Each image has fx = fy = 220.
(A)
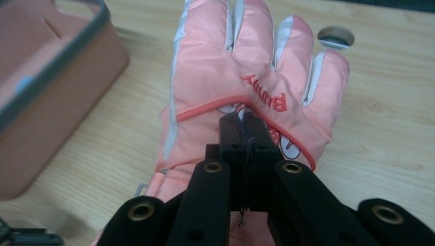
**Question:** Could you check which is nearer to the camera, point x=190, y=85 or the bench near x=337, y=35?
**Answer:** Point x=190, y=85

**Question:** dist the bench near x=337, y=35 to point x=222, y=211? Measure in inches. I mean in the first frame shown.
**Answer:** 14.6 in

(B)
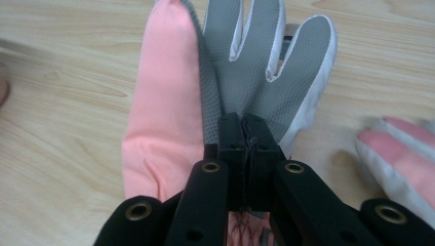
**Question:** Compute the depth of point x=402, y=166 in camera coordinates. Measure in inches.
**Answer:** 4.8 in

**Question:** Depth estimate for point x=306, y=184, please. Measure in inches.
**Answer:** 2.5 in

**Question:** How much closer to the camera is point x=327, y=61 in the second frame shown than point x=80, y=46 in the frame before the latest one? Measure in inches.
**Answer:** 5.7 in

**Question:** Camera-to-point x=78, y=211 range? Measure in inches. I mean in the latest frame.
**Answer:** 7.2 in

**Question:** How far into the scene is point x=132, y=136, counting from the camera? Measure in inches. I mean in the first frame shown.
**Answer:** 11.0 in

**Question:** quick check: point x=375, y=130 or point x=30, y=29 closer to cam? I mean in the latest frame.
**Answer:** Point x=375, y=130

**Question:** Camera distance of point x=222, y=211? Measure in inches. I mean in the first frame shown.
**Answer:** 2.1 in

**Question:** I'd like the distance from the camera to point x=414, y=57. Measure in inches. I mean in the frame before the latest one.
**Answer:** 11.4 in

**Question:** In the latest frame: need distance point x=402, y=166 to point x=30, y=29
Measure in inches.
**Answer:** 16.2 in

